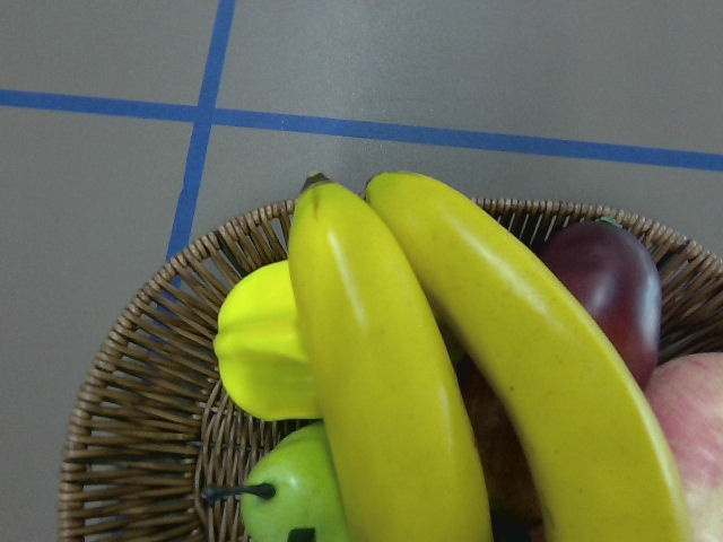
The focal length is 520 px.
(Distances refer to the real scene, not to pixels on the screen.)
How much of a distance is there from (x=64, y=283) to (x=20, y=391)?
0.056m

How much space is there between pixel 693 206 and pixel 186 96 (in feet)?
0.933

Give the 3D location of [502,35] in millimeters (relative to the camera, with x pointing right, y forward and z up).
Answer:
(82, 304, 136)

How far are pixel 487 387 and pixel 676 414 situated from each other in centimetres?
6.7

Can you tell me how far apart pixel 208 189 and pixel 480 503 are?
0.704 ft

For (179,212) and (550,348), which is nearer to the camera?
(550,348)

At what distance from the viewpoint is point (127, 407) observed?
0.229 meters

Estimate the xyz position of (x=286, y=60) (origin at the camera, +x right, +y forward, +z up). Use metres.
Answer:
(-0.044, 0.301, 0.120)

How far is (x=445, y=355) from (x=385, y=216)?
4.7cm

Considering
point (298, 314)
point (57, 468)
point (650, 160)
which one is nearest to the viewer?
point (298, 314)

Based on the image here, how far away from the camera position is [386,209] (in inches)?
6.37

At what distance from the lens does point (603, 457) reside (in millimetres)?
123

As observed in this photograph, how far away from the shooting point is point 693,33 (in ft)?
0.995

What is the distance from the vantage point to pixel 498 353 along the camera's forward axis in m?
0.138

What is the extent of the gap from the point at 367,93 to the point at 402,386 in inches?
8.26

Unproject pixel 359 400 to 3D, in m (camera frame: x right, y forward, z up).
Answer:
(-0.001, 0.132, -0.033)

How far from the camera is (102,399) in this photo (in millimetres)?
223

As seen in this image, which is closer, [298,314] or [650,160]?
[298,314]

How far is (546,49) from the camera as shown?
0.302 metres

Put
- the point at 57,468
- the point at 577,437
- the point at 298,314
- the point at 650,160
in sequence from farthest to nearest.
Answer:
1. the point at 650,160
2. the point at 57,468
3. the point at 298,314
4. the point at 577,437

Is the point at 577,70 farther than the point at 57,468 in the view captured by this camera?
Yes

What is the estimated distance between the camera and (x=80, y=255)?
27.3 cm

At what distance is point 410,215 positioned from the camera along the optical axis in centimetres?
15.5
